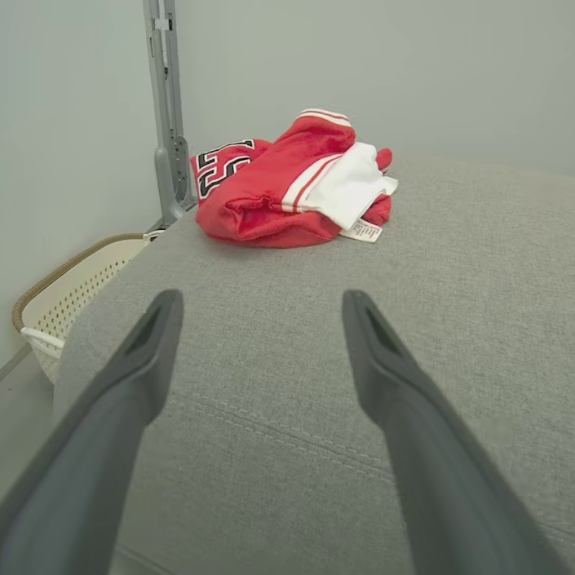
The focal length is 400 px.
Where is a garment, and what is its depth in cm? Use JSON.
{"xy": [292, 183], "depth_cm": 35.7}
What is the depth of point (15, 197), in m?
0.549
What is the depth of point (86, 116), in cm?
65.9
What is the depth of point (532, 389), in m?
0.227
